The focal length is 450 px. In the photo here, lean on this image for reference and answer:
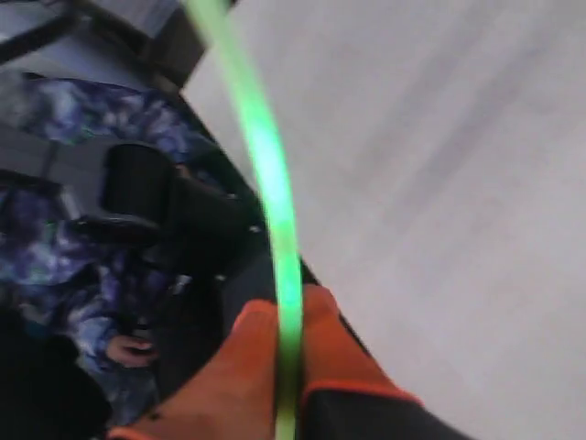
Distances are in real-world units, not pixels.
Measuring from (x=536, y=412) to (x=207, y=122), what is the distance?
59.8 cm

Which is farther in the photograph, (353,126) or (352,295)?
(353,126)

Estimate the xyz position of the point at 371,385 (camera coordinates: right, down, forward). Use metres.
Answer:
(0.013, 0.030, 0.073)

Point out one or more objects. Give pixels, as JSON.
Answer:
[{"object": "stick", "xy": [271, 175]}]

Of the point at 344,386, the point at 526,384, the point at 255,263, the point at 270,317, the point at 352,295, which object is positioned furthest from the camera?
the point at 255,263

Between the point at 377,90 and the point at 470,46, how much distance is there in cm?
9.9

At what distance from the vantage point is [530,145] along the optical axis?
331mm

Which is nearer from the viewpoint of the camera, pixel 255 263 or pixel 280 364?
pixel 280 364

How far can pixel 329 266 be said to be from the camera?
1.416 feet

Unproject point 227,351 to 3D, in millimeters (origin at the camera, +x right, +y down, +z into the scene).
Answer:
(-12, 27, 82)

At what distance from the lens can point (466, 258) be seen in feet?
1.096

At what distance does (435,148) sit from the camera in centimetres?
39.1

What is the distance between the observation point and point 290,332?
9.2 cm

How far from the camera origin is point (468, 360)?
0.306 m

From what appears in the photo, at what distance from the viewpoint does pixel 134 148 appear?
1.404 ft

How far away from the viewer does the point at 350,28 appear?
0.547 meters

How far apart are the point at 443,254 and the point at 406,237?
1.52 inches

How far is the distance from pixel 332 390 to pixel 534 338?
26.1cm
